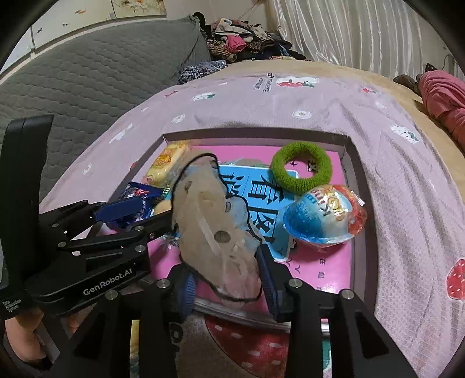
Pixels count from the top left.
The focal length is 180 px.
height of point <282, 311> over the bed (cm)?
6.9cm

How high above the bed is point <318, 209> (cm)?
4.7cm

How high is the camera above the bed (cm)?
15.1cm

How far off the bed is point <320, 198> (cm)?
4.9cm

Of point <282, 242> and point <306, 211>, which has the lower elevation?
Point <282, 242>

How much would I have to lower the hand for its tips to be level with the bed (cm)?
2.8cm

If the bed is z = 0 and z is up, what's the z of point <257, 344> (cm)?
0.0cm

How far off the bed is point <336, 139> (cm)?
2.2cm

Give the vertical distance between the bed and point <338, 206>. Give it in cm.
4.9cm

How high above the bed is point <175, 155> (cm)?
2.1cm

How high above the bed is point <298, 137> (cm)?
1.6cm

